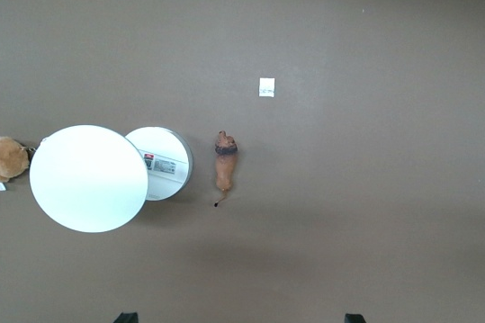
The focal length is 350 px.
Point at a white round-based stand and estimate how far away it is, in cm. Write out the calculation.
Pixel: (165, 150)
Opposite edges: (152, 127), (174, 193)
Size in the image = sqrt((174 - 152)^2 + (193 - 127)^2) = 70 px
Physical size: about 11.0 cm
Distance = focal length * physical size / size in the image = 350 * 11.0 / 70 = 55.0 cm
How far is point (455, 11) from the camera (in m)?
0.555
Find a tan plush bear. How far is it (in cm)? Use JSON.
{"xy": [1, 161], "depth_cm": 53.9}
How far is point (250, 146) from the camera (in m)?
0.585
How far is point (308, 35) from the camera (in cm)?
55.6
